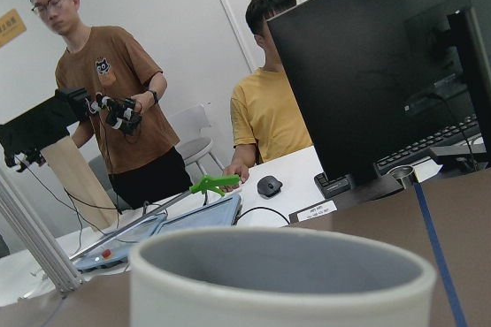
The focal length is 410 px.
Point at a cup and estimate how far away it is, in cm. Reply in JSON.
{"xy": [249, 315], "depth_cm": 9.3}
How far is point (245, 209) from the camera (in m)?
1.201
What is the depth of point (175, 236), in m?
0.152
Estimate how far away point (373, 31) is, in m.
0.686
